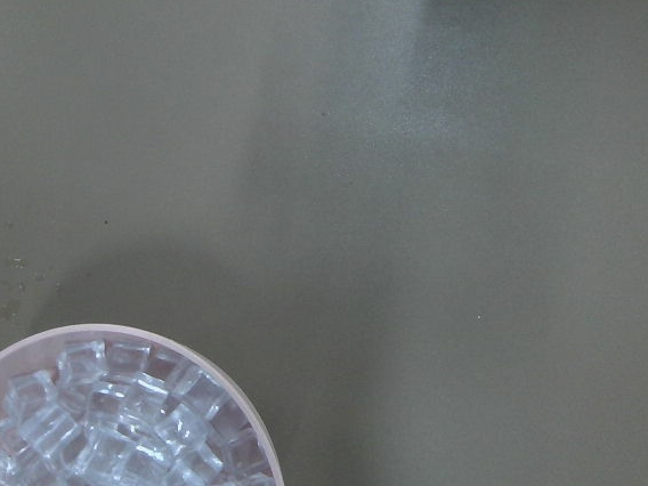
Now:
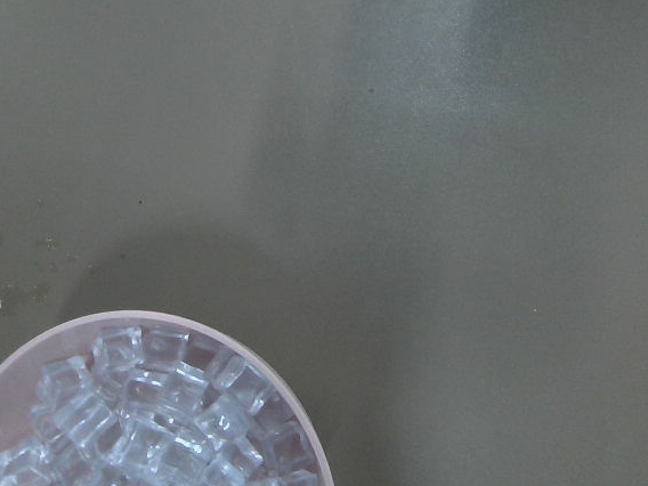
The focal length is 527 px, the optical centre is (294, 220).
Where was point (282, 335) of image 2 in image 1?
[243, 347]
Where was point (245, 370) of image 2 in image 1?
[201, 377]
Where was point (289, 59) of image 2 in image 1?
[247, 86]
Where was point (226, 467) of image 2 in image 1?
[187, 473]
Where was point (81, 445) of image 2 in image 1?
[46, 456]
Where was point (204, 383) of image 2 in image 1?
[165, 393]
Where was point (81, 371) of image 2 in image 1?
[47, 385]
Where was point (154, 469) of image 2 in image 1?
[117, 477]
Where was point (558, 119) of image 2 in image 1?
[496, 139]
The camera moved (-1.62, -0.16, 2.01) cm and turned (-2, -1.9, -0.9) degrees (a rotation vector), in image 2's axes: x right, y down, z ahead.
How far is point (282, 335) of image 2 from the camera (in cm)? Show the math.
Match in image 1: (243, 347)
Lens distortion: small
Without the rotation = (243, 347) rotated by (2, 1.9, 0.9) degrees = (259, 327)
Parallax in x = 259 - 282 = -23 px
Pixels from centre = 259 - 294 = -35 px
Depth = (focal length * move right - pixels from centre * move ahead) / parallax = (527 * (-1.62) - (-35) * 2.01) / (-23) = (-853.74 - (-70.35)) / (-23) = -783.39 / (-23) = 34.1 cm
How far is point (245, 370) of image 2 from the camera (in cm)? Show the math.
Match in image 1: (201, 377)
Lens distortion: small
Without the rotation = (201, 377) rotated by (2, 1.9, 0.9) degrees = (217, 355)
Parallax in x = 217 - 245 = -28 px
Pixels from centre = 217 - 294 = -77 px
Depth = (focal length * move right - pixels from centre * move ahead) / parallax = (527 * (-1.62) - (-77) * 2.01) / (-28) = (-853.74 - (-154.77)) / (-28) = -698.97 / (-28) = 25.0 cm
